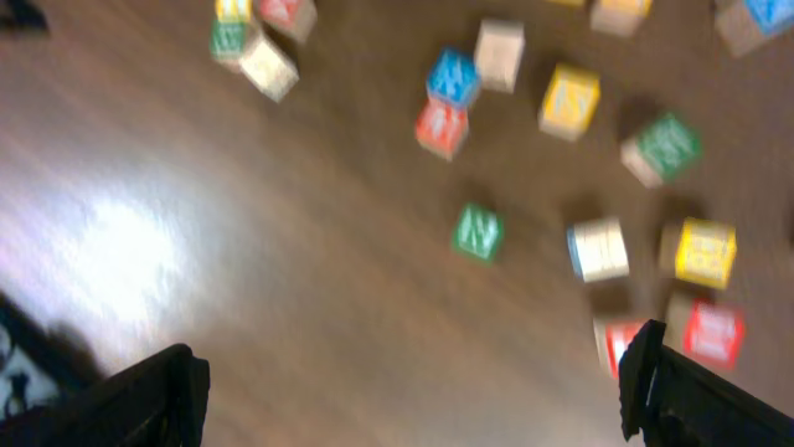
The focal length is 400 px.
How wide should I open the fingers to get around the blue-edged block at (453, 80)?
=> 3.7 cm
From this vantage point, how far off is the yellow block at (707, 246)?
=> 25.9 cm
What's the real length of the yellow block at (707, 246), longest dimension?
=> 4.5 cm
